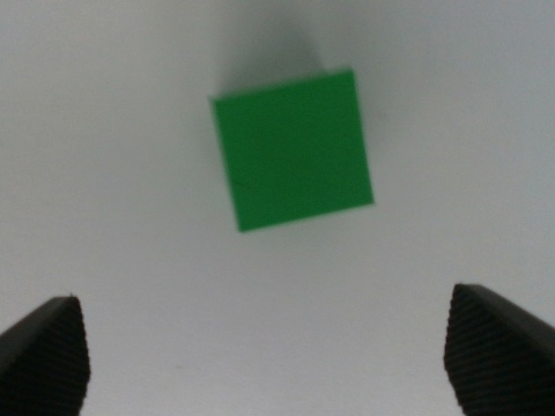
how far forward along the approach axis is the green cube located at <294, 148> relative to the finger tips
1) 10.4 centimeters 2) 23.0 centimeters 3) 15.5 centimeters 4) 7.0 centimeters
4

